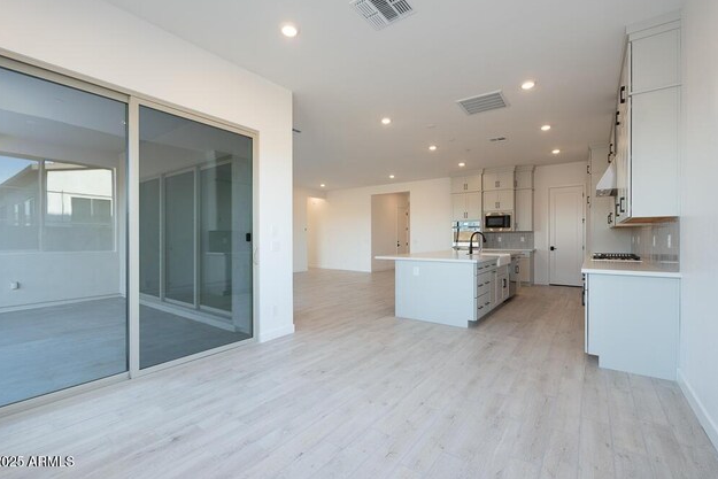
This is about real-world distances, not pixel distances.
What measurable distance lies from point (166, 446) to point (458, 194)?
8070 millimetres

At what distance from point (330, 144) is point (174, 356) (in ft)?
14.8

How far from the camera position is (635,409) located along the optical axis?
2260 mm

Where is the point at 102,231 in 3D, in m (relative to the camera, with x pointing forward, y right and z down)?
(2.62, -2.06, -0.06)

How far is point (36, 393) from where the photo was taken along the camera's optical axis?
2.27m

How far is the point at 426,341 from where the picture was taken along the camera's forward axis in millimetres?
3721

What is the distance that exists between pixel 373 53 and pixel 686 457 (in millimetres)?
3678

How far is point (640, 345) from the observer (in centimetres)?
283

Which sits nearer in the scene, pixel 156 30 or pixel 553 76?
pixel 156 30

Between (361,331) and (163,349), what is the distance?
2152 millimetres

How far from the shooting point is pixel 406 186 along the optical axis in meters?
10.3

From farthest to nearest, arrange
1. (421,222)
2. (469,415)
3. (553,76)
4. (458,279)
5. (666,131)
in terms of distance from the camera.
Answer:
(421,222) > (458,279) > (553,76) > (666,131) > (469,415)

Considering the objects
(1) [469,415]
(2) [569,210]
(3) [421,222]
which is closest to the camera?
(1) [469,415]

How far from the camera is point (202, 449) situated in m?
1.82

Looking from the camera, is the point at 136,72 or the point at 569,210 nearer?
the point at 136,72

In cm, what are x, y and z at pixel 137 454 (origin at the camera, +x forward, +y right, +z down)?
(178, -121, 117)

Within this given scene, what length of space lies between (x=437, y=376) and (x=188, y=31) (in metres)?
3.70

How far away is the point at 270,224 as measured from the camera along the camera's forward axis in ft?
12.3

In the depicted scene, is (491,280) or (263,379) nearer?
(263,379)

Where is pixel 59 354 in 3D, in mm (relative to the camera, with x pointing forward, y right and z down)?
(2435, -2240, 858)

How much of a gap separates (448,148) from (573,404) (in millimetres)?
5096

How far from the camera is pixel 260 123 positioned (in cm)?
366

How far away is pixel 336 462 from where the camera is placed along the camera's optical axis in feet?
5.63
